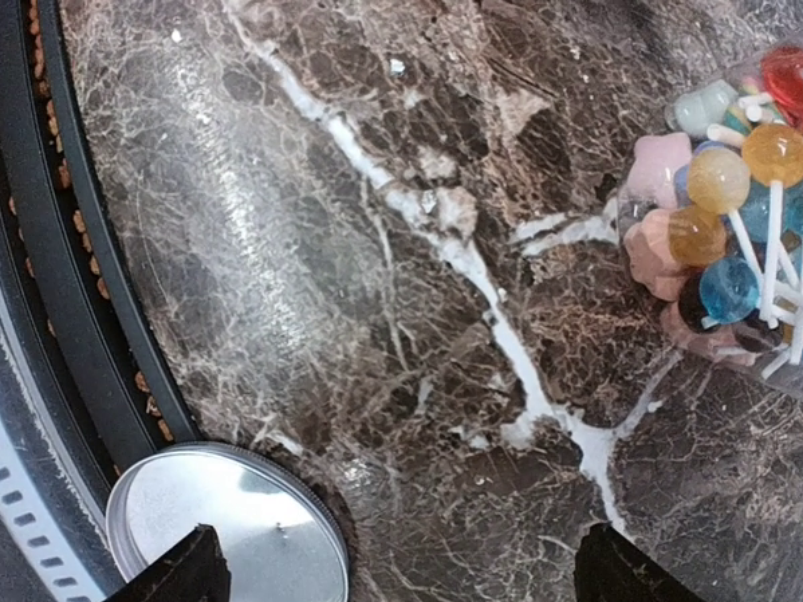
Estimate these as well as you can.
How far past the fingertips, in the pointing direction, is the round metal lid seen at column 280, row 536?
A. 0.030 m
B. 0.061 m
A
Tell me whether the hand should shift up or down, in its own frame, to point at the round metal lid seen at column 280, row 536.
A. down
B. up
A
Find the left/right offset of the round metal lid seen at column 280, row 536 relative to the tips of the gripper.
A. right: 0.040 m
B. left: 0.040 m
B
